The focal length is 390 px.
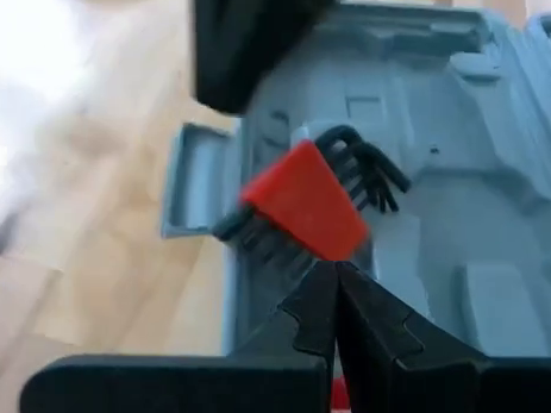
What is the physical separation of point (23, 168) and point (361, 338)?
0.497ft

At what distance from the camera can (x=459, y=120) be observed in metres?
0.166

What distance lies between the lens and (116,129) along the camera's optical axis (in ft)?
0.558

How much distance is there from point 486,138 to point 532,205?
3.4 cm

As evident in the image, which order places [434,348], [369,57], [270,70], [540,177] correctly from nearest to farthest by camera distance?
[434,348] → [270,70] → [540,177] → [369,57]

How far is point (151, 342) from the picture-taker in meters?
0.127

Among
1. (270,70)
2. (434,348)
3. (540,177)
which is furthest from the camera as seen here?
(540,177)

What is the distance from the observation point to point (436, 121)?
0.544ft

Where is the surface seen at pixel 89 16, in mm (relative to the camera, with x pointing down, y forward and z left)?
(-100, 207, 97)

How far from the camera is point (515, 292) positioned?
0.126 metres

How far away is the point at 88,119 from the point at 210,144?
0.071 m

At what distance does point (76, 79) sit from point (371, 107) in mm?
137

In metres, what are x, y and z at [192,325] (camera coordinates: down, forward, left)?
(0.040, 0.129, 0.028)

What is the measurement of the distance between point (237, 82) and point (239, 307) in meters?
0.066

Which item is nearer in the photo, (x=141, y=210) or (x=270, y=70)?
(x=270, y=70)

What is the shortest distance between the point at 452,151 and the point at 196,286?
0.116 m

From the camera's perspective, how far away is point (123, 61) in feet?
0.626

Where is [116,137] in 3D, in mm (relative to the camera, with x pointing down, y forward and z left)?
(-29, 168, 68)

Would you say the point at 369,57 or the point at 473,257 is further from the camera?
the point at 369,57

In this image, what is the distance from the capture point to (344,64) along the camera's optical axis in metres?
0.181

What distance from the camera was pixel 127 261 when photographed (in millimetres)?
141

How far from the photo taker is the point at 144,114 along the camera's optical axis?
0.573 feet
